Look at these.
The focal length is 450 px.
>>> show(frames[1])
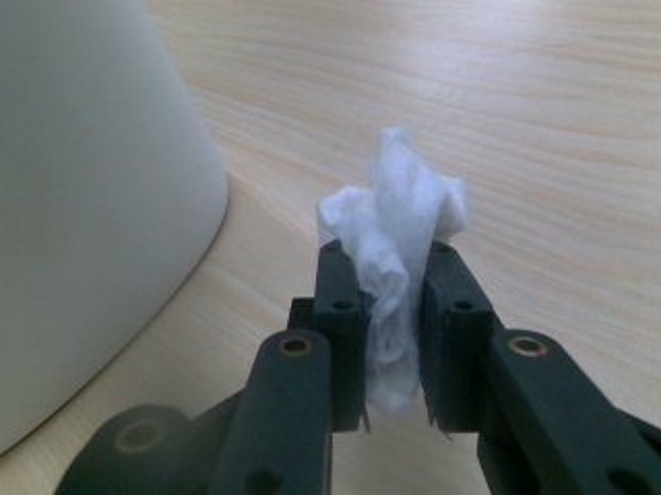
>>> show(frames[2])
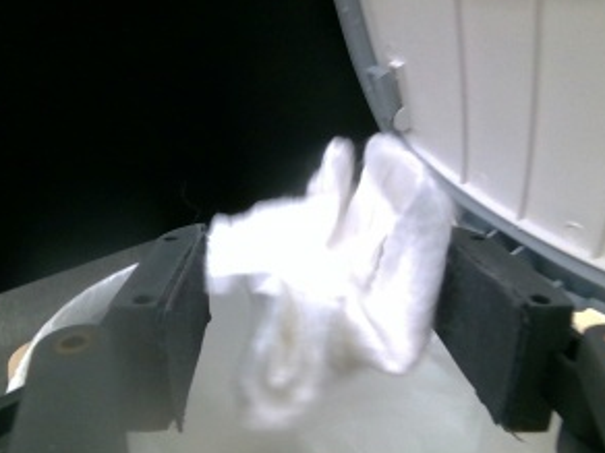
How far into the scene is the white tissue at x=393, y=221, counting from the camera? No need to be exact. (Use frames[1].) ~9 cm.
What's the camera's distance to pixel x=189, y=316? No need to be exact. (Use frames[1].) ~18 cm.
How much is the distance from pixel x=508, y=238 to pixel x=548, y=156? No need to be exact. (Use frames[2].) ~5 cm.
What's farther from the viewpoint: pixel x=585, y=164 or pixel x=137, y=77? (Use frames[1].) Pixel x=585, y=164.
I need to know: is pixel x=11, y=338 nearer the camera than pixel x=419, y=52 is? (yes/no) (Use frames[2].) No.
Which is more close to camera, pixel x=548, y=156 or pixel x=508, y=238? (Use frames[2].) Pixel x=548, y=156.
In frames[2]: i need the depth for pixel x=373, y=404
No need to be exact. ~40 cm.
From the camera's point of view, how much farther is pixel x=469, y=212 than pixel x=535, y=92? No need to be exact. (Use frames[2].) ~6 cm.
